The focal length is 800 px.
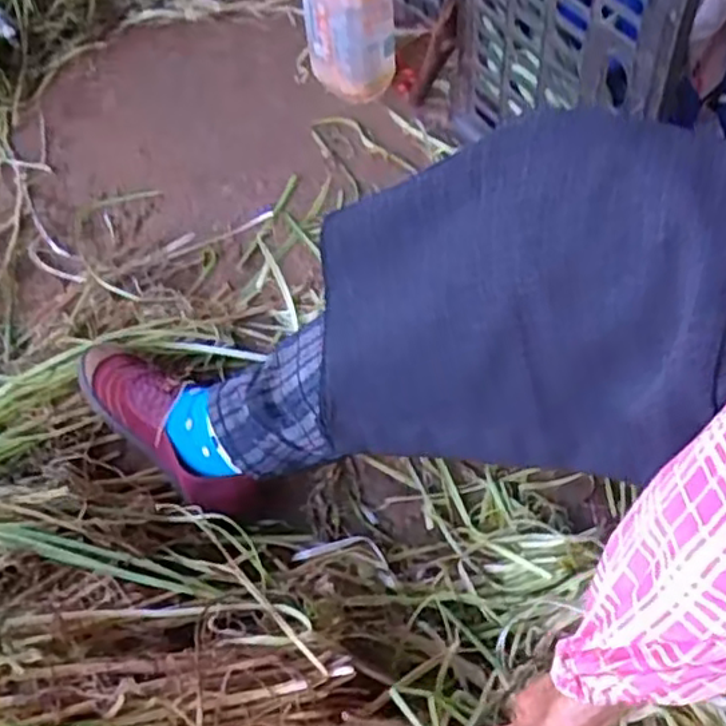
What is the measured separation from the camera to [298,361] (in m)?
0.577

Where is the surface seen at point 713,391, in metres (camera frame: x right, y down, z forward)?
(0.175, 0.015, 0.391)

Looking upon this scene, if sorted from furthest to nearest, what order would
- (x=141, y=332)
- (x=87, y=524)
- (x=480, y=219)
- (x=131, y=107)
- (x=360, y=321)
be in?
(x=131, y=107), (x=141, y=332), (x=87, y=524), (x=360, y=321), (x=480, y=219)

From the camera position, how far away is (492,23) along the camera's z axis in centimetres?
80.2

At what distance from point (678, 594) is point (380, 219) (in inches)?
10.92

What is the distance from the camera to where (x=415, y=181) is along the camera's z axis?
0.474m

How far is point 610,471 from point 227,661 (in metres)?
0.264

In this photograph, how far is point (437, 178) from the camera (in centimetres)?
46.6

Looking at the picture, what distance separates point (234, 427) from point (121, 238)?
1.098ft

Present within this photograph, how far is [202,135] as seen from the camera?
953 millimetres

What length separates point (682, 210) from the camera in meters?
0.395

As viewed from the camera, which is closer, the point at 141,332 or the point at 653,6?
the point at 653,6

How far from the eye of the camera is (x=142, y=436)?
2.191 ft

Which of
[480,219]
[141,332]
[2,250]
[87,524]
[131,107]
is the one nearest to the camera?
[480,219]

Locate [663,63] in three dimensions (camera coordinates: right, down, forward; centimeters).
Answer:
(22.7, -22.1, 61.9)

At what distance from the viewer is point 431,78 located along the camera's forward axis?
3.123 feet

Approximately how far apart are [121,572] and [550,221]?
1.185ft

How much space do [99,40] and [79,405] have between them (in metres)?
0.528

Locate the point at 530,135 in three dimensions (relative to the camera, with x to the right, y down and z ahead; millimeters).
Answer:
(92, -122, 450)

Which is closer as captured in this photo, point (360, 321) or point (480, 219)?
point (480, 219)

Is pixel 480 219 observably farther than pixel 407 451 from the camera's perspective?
No

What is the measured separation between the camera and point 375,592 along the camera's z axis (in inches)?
23.76

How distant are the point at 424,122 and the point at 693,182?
57.8 cm
